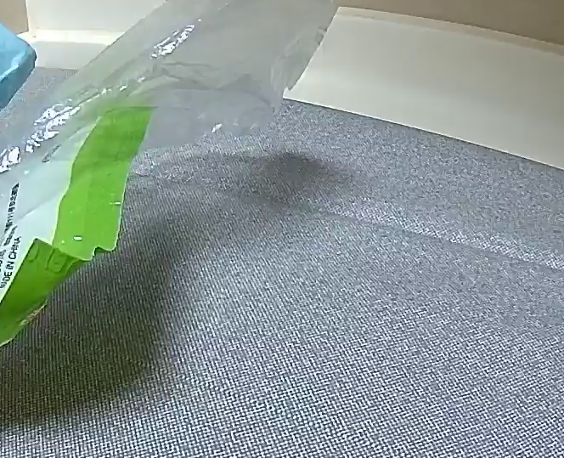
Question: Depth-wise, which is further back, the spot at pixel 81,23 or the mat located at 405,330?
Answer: the spot at pixel 81,23

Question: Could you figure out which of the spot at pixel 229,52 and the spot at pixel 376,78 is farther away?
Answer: the spot at pixel 376,78

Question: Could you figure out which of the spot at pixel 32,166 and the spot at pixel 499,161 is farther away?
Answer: the spot at pixel 499,161

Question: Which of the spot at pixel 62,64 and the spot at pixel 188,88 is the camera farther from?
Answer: the spot at pixel 62,64

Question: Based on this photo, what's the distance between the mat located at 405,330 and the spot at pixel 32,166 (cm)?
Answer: approximately 12.7 cm

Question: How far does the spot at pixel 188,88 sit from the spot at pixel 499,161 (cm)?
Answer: approximately 17.7 cm

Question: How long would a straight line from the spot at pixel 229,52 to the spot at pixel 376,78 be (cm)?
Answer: approximately 29.8 cm

